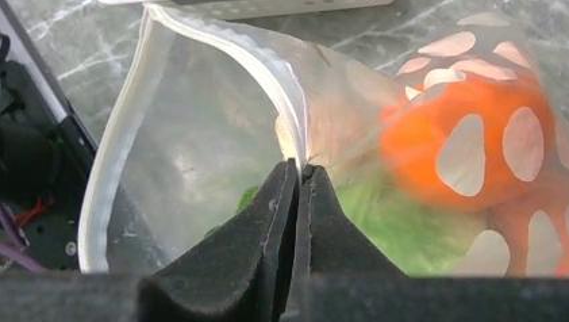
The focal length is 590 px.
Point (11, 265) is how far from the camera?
49.3 cm
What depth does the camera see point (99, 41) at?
50.6 cm
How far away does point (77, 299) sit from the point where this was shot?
3.4 cm
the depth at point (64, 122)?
49.6 cm
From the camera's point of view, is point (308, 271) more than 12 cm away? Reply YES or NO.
NO
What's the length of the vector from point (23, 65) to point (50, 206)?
13.4 cm
